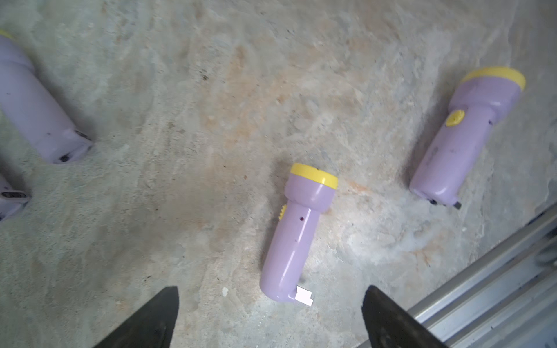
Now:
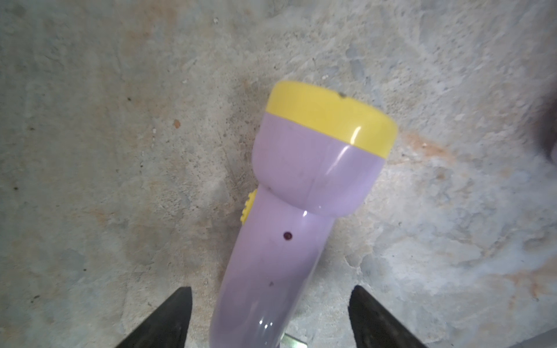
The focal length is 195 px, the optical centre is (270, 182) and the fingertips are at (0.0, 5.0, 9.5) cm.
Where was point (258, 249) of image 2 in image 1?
[289, 226]
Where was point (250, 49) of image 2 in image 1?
[279, 147]
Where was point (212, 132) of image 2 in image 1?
[261, 181]
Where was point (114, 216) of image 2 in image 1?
[206, 223]
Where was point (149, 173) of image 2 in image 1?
[229, 200]
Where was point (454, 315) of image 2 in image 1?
[390, 278]
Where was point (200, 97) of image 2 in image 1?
[257, 165]
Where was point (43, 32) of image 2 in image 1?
[190, 139]
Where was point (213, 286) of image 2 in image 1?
[256, 264]
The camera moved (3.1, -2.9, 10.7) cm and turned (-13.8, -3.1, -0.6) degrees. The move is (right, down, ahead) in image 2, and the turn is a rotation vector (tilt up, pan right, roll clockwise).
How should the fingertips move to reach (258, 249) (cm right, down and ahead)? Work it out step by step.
Match in image 1: (289, 226)
Lens distortion: small
With the camera's turn undone = (289, 226) rotated by (13.8, 3.1, 0.6) degrees = (299, 179)
Parallax in y = 179 − 249 = -70 px
Pixels from centre = 179 − 182 = -3 px
Depth = (focal length × move down − pixels from centre × move ahead) / parallax = (195 × (-2.9) − (-3) × 10.7) / (-70) = (-565.5 − (-32.1)) / (-70) = -533.4 / (-70) = 7.6 cm
Right of the camera ≈ -0.5 cm
Down from the camera ≈ 2.4 cm
Offset = (right, down, depth) − fingertips = (-0.5, 2.4, 7.6) − (0.0, 5.0, 9.5) = (-0.5, -2.6, -1.9) cm
If I closed now, would that point be between the fingertips? no
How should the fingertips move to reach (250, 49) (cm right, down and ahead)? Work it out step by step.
Match in image 1: (279, 147)
Lens distortion: small, but non-square pixels can throw off triangulation
Depth by eye ≈ 8.9 cm
Right of the camera ≈ -0.9 cm
Down from the camera ≈ -5.7 cm
Offset = (right, down, depth) − fingertips = (-0.9, -5.7, 8.9) − (0.0, 5.0, 9.5) = (-0.9, -10.7, -0.6) cm
If I closed now, would that point be between the fingertips? no
